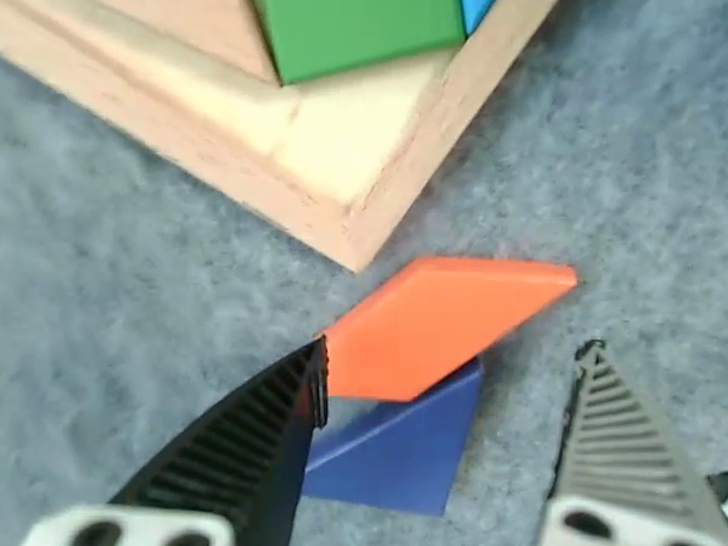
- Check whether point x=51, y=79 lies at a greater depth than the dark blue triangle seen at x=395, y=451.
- nope
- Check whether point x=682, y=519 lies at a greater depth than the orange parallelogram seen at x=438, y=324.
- nope
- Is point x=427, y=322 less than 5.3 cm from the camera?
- nope
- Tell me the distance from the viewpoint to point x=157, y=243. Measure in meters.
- 0.139 m
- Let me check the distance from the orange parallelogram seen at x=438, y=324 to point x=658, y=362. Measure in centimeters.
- 5.8 cm
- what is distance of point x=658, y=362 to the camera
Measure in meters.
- 0.140 m
